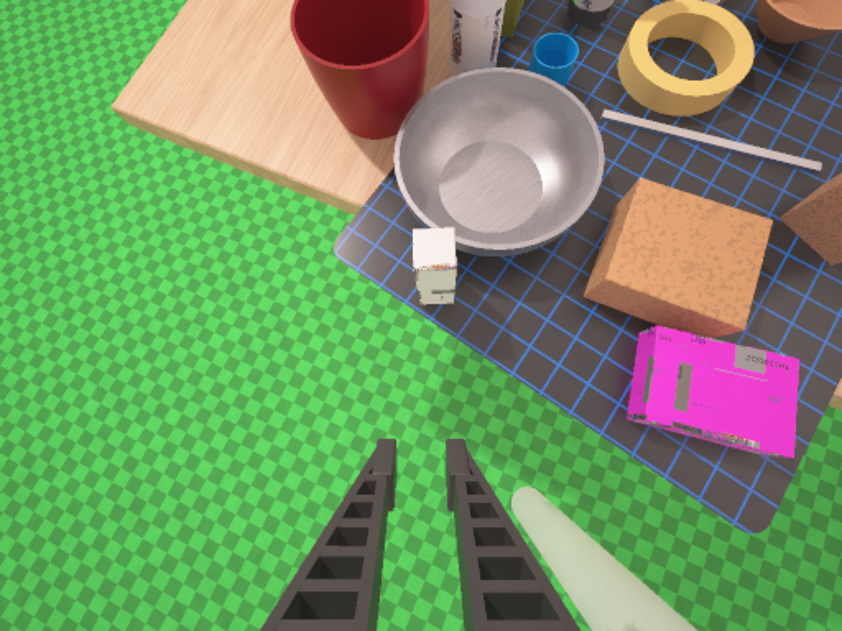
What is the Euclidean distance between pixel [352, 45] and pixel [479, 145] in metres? 0.155 meters
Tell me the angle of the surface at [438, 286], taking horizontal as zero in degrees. 90 deg
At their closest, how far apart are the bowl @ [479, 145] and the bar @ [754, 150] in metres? 0.052 meters
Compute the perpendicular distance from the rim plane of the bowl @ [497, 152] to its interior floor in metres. 0.046 meters
